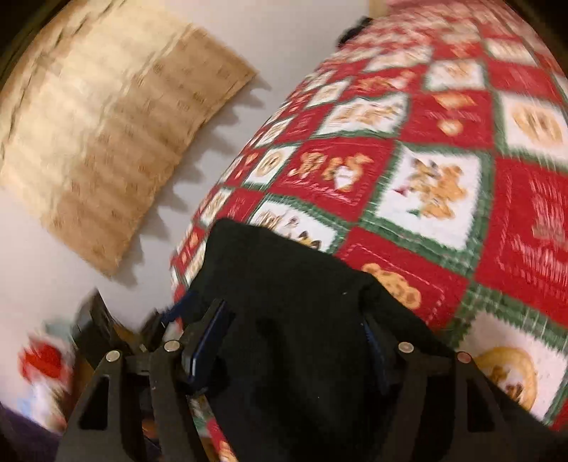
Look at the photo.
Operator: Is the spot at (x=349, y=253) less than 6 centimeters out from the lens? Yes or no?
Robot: no
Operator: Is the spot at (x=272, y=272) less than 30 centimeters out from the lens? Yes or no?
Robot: yes
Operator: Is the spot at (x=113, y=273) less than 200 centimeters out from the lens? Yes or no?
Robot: yes
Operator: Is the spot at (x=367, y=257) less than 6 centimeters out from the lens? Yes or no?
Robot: no
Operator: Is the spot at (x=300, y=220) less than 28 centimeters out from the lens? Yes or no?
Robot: yes
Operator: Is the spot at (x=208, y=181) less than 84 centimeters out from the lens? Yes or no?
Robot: no
